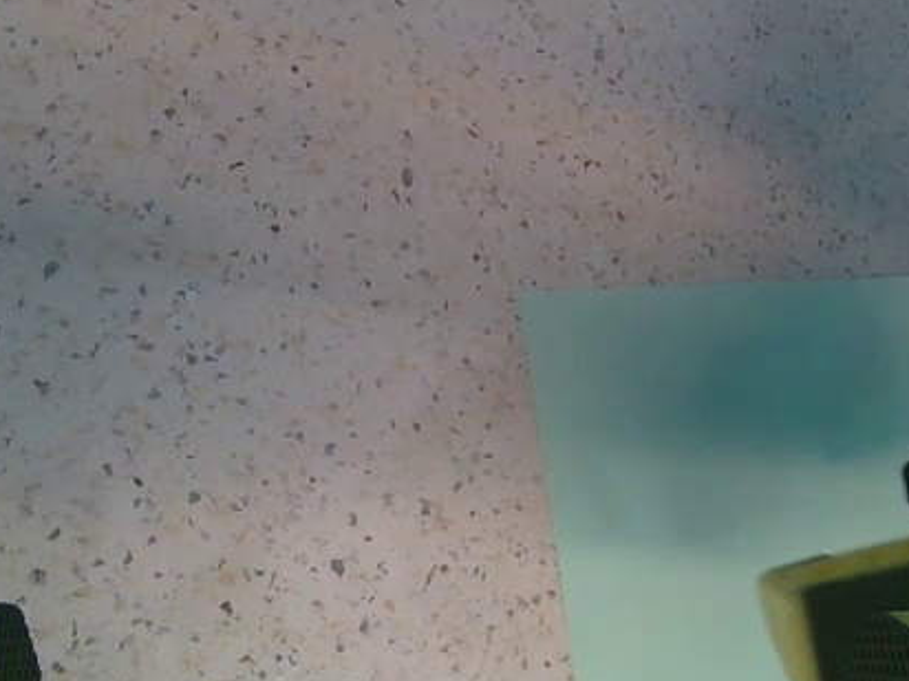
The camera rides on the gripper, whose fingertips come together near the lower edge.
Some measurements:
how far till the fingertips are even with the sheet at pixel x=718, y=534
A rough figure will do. 14cm
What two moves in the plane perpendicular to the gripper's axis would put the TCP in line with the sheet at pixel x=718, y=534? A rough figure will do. 8cm to the right / 10cm down
